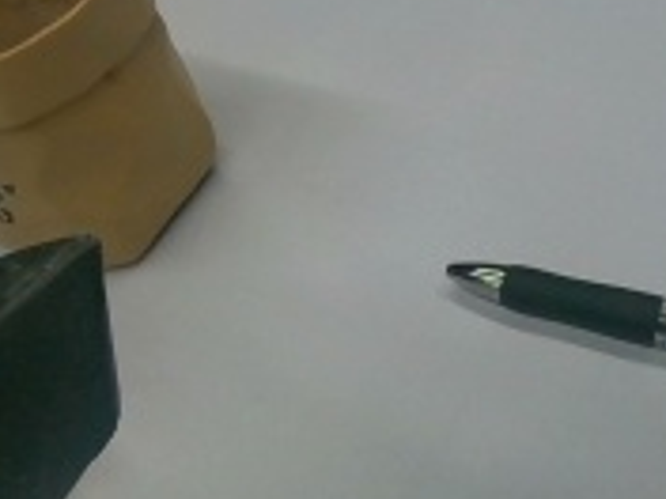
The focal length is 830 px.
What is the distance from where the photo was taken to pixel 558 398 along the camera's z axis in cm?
18.7

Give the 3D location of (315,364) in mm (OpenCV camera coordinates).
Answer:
(-4, 29, 208)

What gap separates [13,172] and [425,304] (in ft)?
0.352

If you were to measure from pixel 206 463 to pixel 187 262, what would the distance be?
6.3 centimetres

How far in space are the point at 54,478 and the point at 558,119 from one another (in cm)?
19.8

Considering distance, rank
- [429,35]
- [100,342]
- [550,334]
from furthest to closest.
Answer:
1. [429,35]
2. [550,334]
3. [100,342]

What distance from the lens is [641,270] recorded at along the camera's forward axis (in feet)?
0.665

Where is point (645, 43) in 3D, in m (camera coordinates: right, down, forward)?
(0.102, -0.068, 0.256)

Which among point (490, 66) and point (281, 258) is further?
point (490, 66)

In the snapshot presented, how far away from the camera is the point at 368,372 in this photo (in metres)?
0.204

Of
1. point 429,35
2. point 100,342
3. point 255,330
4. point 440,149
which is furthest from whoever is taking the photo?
point 429,35

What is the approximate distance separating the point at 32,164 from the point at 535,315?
12.8 cm

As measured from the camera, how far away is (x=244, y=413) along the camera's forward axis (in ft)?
0.671

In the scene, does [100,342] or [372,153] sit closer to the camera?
[100,342]

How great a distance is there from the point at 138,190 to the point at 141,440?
0.066 metres

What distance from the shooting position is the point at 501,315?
0.205 m

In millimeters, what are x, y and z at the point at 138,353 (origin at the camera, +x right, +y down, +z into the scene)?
(-50, 27, 224)

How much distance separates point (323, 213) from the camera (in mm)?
241

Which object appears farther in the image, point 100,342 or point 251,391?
point 251,391

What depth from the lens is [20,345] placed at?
0.076 m

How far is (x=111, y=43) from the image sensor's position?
203 mm

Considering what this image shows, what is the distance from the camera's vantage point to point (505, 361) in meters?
0.197
